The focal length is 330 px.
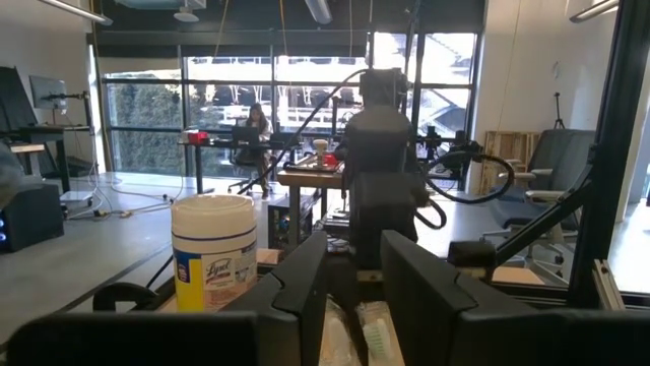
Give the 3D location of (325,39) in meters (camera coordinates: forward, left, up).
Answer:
(4.318, 0.020, 1.933)

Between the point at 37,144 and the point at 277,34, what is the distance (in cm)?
294.5

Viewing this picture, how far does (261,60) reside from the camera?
4440 millimetres

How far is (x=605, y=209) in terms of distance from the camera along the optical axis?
20.65 inches

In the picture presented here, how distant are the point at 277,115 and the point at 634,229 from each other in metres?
4.354

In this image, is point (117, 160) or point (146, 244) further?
point (117, 160)

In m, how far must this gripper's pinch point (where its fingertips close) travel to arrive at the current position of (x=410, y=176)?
0.178

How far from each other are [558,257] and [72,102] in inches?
204.89

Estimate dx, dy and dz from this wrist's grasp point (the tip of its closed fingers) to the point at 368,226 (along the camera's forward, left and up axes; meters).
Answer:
(0.163, -0.024, -0.014)

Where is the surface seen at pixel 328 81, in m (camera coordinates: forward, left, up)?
(4.384, -0.021, 1.389)

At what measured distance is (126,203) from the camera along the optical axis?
388.6 cm

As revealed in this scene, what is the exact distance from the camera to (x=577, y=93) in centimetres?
385.7

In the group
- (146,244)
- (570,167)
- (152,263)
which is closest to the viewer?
(570,167)

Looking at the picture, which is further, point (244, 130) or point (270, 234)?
point (244, 130)

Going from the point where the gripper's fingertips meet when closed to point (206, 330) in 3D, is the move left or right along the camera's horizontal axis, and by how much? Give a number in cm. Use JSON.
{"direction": "left", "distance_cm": 2.3}

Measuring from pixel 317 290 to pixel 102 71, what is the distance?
19.427 feet

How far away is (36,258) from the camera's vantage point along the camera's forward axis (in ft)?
8.407

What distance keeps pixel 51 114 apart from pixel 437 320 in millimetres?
4588

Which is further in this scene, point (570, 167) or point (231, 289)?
point (570, 167)

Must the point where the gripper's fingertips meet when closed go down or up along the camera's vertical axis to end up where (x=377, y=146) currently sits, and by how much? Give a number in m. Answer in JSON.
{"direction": "up", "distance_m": 0.055}

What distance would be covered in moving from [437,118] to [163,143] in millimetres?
3929

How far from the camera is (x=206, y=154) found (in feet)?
15.030

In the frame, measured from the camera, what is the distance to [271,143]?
3985 millimetres

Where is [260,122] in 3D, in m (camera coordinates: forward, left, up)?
(4.240, 0.856, 0.819)

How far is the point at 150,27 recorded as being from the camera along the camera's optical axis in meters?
4.544

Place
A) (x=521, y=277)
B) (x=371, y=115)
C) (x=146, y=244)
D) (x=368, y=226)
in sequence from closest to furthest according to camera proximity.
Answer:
(x=368, y=226), (x=371, y=115), (x=521, y=277), (x=146, y=244)

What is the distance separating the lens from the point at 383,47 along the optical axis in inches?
167.38
